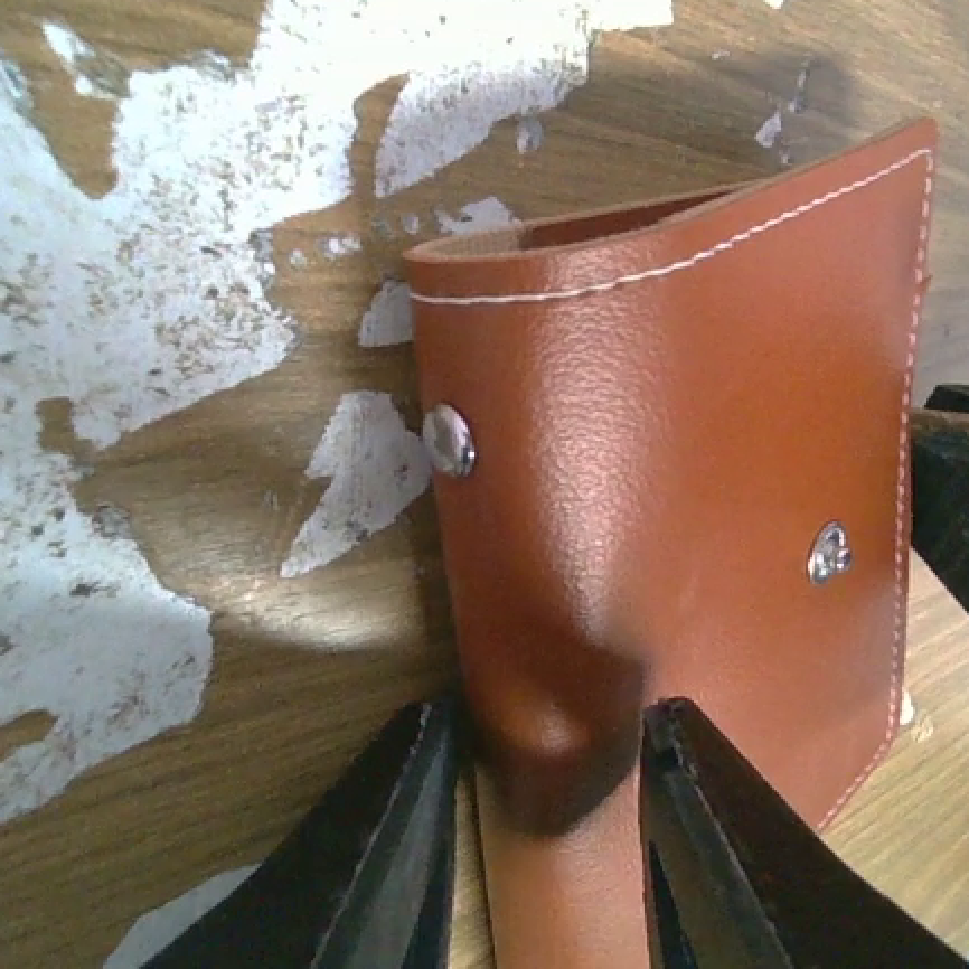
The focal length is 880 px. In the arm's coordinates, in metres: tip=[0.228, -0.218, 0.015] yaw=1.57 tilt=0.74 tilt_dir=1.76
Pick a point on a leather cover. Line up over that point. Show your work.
Leather cover: pixel (679, 377)
Where the gripper would land: (545, 756)
Offset right in the picture ≈ 0.007 m
Offset up in the picture ≈ 0.043 m
Picture right, in the arm's axes = (cos(yaw), sin(yaw)) = (cos(1.57), sin(1.57)) = (0.001, 1.000)
Picture up, in the arm's axes = (-sin(yaw), cos(yaw)) = (-1.000, 0.001)
Move = offset right * picture right + offset up * picture up = 0.007 * (0.001, 1.000) + 0.043 * (-1.000, 0.001) = (-0.043, 0.007) m
New position = tip + move = (0.228, -0.218) + (-0.043, 0.007) = (0.185, -0.211) m
Distance to move = sqrt((-0.043)^2 + 0.007^2) = 0.044 m
Lined up already (within 0.02 m)? 0.044 >= 0.02, so no
